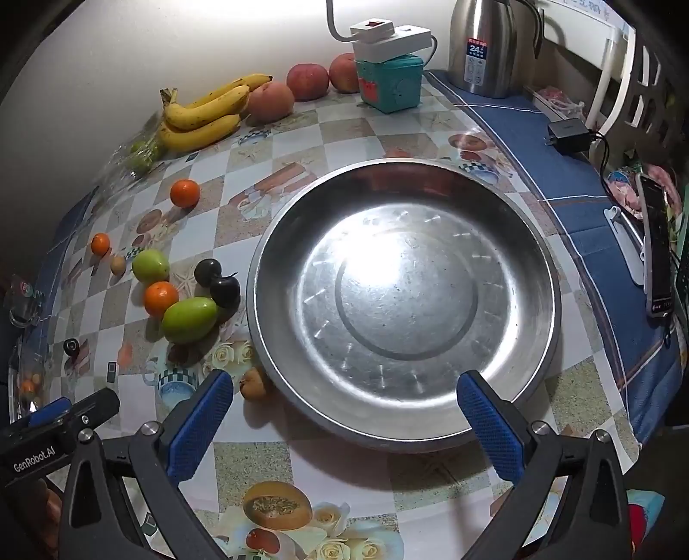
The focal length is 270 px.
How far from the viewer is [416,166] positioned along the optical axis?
0.713ft

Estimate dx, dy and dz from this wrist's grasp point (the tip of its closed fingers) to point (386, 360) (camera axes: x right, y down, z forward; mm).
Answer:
(30, 9, 53)

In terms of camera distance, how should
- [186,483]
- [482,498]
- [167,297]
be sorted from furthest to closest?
[167,297]
[186,483]
[482,498]

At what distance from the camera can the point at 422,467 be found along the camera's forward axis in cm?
14.4

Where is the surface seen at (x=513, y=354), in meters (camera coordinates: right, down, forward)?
(0.124, 0.042, 0.161)

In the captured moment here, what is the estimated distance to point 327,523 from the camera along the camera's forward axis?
0.431 ft

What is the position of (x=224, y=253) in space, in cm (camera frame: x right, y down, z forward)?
(-11.8, -4.3, 24.2)

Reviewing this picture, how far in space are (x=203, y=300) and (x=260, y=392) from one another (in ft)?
0.291

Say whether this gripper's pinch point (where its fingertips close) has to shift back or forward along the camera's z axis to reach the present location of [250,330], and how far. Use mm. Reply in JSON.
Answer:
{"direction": "forward", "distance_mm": 40}

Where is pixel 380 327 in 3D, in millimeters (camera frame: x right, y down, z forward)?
(27, 23, 192)

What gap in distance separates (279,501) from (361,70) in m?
0.485

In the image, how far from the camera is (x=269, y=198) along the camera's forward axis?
10.34 inches

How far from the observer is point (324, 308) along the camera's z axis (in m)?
0.204

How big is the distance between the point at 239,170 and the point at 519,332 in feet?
1.150

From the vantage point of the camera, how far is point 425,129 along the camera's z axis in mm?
283

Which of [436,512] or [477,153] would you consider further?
[477,153]

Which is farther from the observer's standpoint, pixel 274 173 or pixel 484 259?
pixel 274 173

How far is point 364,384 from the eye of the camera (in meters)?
0.177

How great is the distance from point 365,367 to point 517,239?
165 millimetres

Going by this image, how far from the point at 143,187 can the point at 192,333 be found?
1.138 feet

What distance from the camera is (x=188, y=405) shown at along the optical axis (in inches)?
2.99

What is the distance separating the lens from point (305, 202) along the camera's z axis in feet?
0.707

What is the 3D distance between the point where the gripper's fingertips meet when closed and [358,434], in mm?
43

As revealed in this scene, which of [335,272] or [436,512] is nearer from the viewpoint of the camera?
[436,512]

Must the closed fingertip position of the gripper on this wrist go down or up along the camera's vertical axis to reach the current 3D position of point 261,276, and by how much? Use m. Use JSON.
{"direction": "up", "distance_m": 0.051}

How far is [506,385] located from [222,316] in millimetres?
229

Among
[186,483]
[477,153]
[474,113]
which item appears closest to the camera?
[186,483]
